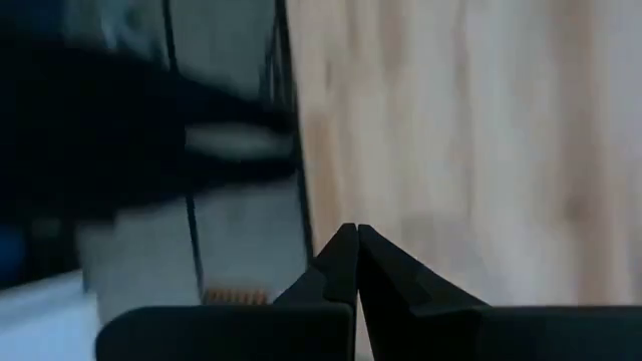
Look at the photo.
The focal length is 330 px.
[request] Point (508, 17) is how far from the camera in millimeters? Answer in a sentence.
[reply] From the lens, point (508, 17) is about 344 millimetres away.
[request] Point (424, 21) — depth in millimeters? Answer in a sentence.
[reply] The depth of point (424, 21) is 391 millimetres.
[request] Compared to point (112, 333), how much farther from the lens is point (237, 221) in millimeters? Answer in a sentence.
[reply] Measured from the camera, point (237, 221) sits behind point (112, 333) by 1582 millimetres.
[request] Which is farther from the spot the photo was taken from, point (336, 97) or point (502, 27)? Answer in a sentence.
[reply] Of point (336, 97) and point (502, 27), the more remote from the camera is point (336, 97).
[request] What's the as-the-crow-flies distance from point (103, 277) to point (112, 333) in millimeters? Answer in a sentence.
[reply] Point (112, 333) lies at a distance from point (103, 277) of about 2049 millimetres.
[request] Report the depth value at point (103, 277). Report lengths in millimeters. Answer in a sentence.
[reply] The distance between the lens and point (103, 277) is 1672 millimetres.
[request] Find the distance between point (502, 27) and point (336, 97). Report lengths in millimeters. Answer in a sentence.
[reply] From point (502, 27) to point (336, 97) it is 214 millimetres.
